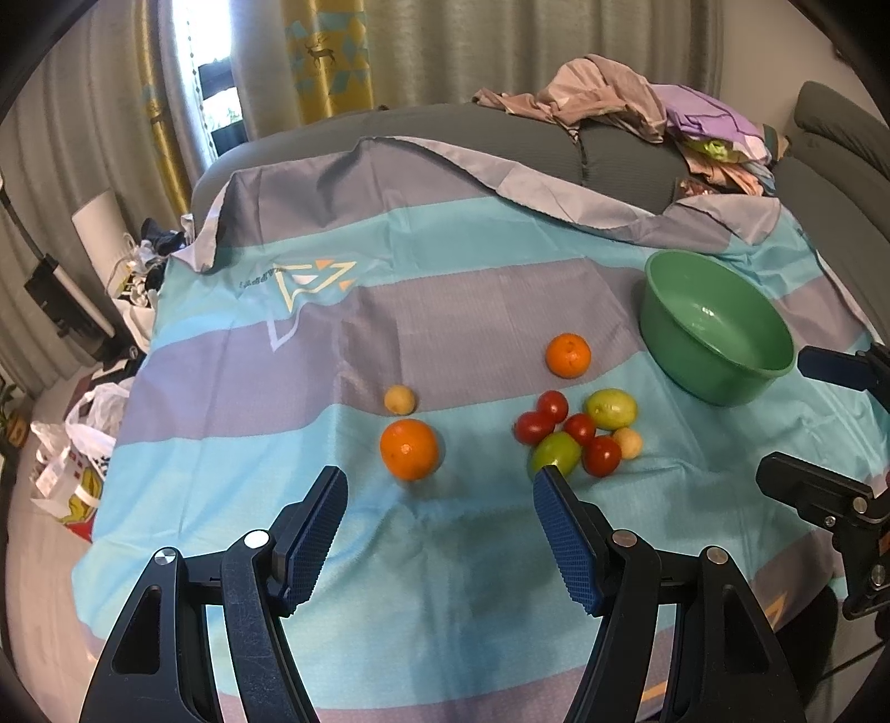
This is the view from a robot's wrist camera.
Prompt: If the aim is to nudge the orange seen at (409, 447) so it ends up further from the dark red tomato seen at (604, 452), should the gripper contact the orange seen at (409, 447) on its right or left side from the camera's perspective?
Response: Right

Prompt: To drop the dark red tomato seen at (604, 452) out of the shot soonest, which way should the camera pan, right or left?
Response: Left

